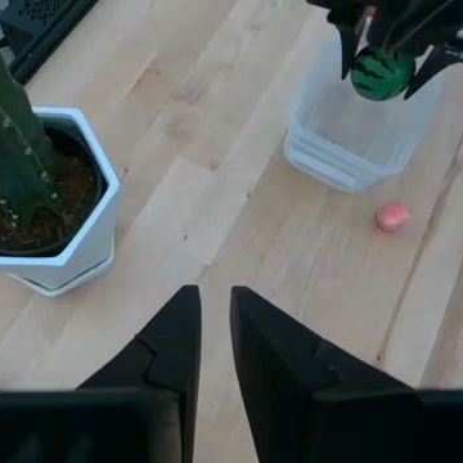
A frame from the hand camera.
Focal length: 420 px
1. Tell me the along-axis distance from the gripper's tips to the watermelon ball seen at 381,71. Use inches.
13.1 in
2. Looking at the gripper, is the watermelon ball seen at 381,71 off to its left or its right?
right
